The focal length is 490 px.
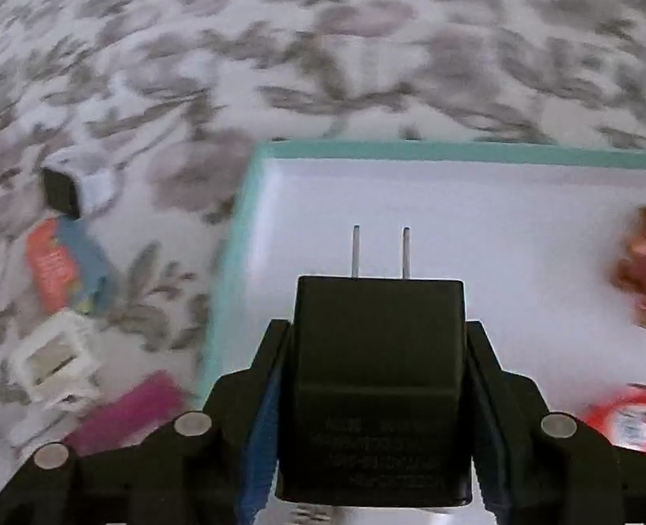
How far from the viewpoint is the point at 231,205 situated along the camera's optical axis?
27.5cm

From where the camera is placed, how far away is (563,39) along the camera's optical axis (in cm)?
26.1

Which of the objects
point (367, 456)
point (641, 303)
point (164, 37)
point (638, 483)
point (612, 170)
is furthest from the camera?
point (164, 37)

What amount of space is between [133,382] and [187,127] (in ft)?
0.533

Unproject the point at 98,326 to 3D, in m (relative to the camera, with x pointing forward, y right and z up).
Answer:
(0.263, -0.131, -0.040)

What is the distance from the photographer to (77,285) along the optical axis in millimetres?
254

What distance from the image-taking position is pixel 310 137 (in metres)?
0.278

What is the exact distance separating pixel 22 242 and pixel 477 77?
0.327m

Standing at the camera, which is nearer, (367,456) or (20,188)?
(367,456)

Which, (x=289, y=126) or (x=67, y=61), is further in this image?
(x=67, y=61)

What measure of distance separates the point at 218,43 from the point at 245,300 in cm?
20.1

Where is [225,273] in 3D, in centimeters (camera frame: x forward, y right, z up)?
(22.4, -4.5, -0.5)

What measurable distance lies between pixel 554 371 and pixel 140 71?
1.102 feet

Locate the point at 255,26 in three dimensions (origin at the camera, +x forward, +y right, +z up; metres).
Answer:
(0.329, -0.054, 0.173)

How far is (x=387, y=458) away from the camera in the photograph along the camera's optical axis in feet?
0.314

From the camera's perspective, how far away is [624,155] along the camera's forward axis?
208mm

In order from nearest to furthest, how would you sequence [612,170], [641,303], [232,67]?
[641,303] → [612,170] → [232,67]

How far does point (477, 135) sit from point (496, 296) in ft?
0.313

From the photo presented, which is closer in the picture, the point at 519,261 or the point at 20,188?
the point at 519,261

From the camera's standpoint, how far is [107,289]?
0.271 metres

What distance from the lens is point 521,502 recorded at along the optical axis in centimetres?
6.3

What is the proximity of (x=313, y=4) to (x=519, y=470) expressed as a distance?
0.344 m

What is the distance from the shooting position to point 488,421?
0.080m
